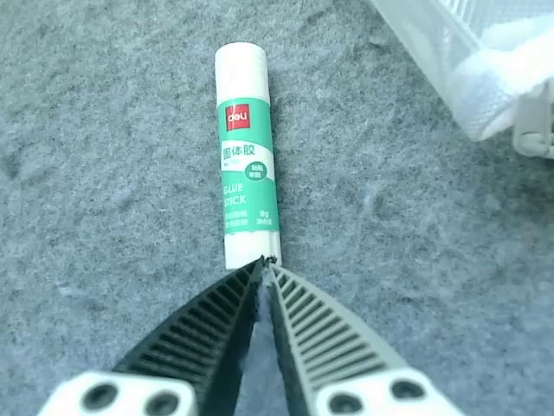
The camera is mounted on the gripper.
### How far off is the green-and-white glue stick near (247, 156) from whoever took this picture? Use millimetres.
135 mm.

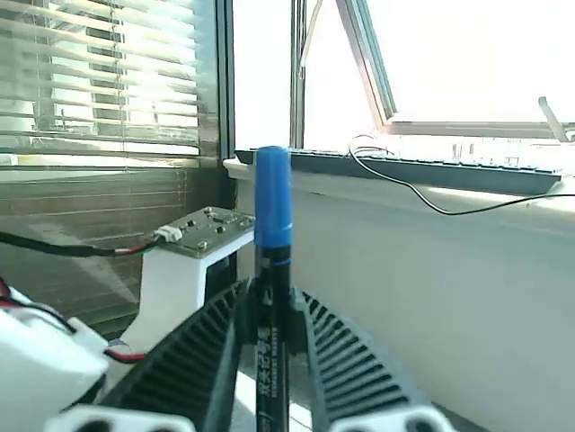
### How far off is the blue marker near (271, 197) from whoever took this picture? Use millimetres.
115 mm.

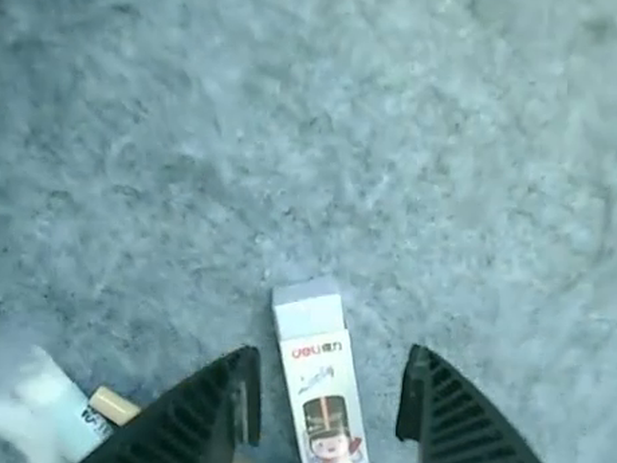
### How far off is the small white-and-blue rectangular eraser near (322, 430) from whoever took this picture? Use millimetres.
142 mm.

